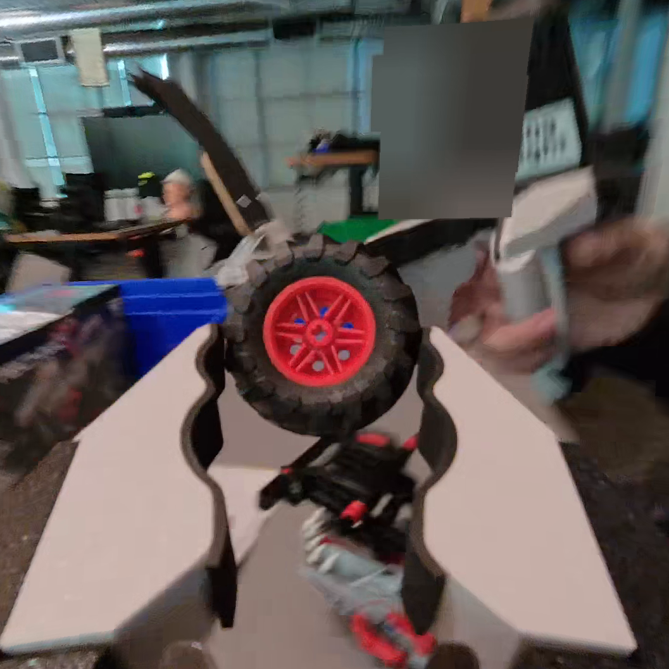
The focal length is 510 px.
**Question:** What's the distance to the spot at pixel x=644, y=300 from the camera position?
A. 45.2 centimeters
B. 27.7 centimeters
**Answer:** B

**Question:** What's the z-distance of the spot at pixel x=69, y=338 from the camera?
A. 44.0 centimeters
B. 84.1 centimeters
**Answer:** A

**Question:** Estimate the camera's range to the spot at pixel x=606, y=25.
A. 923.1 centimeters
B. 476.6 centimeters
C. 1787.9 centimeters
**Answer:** B

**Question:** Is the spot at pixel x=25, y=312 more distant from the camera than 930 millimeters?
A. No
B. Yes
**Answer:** A

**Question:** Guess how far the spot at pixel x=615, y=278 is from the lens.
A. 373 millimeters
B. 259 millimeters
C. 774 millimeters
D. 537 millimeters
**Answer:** B

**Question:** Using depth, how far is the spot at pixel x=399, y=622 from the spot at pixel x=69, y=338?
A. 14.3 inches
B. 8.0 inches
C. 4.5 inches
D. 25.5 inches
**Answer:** A

